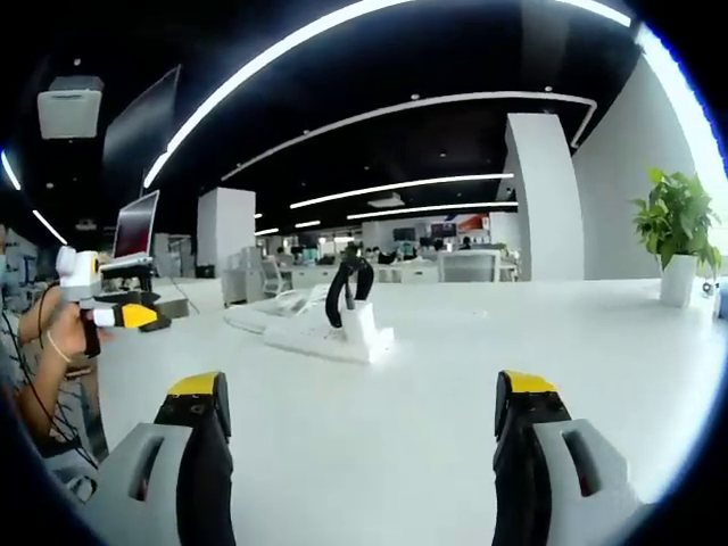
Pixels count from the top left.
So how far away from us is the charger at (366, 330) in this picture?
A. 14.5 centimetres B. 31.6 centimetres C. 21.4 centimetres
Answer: B
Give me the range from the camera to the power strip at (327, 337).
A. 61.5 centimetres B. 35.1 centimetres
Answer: B
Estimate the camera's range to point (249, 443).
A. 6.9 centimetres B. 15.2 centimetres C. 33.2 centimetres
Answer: B
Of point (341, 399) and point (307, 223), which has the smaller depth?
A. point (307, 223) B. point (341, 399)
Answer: B
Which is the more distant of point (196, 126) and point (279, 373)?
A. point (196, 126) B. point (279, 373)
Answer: A
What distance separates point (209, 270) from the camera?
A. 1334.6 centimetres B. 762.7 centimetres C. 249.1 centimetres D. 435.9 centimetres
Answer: D
